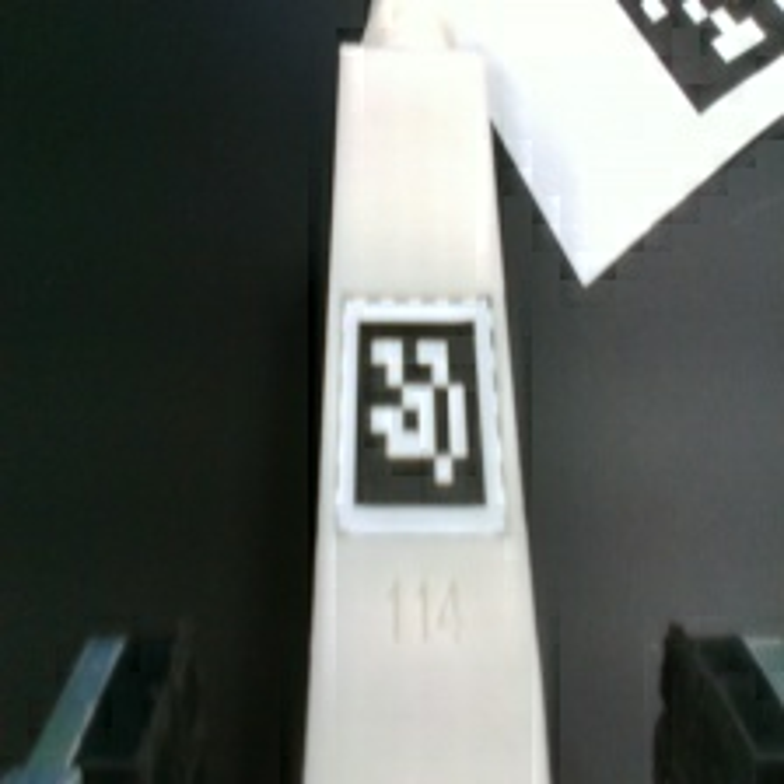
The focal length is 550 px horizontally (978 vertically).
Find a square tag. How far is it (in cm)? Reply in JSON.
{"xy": [418, 446], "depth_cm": 8.6}
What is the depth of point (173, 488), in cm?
11.8
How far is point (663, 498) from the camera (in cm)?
11.9
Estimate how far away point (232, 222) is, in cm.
14.4
